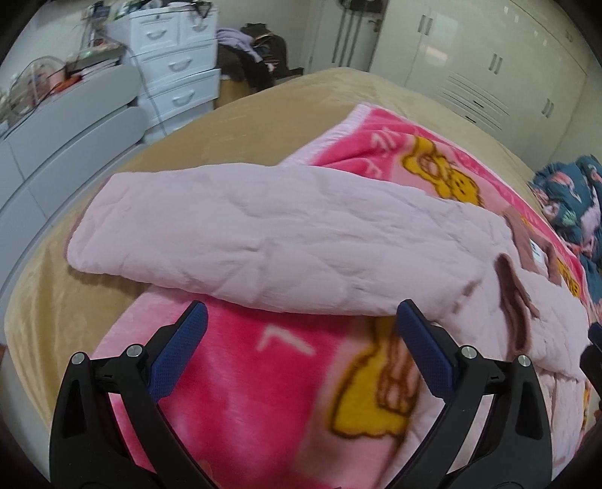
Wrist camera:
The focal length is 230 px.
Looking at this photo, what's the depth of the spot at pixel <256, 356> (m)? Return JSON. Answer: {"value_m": 0.156}
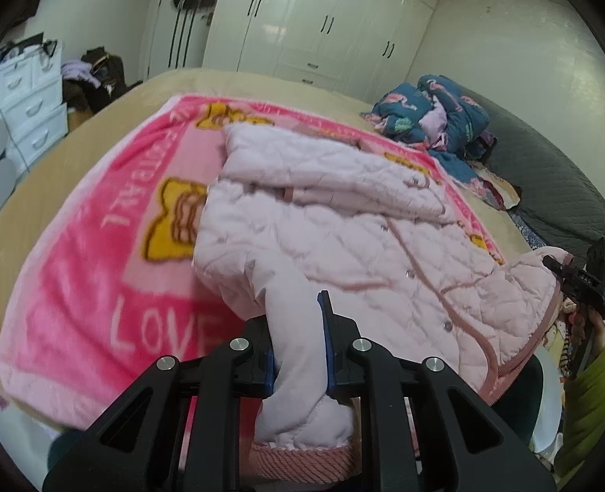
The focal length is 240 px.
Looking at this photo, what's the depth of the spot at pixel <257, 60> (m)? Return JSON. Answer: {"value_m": 1.975}
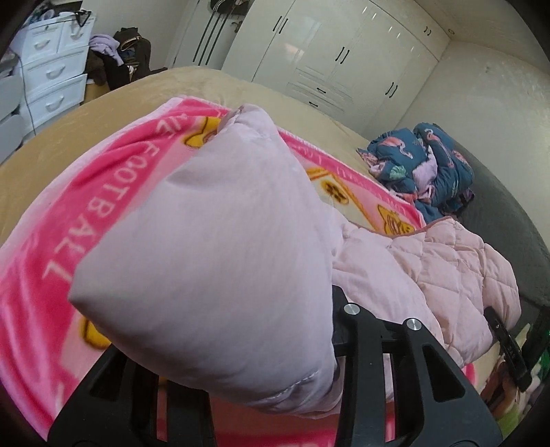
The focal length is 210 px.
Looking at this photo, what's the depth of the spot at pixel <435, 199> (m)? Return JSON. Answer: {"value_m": 0.923}
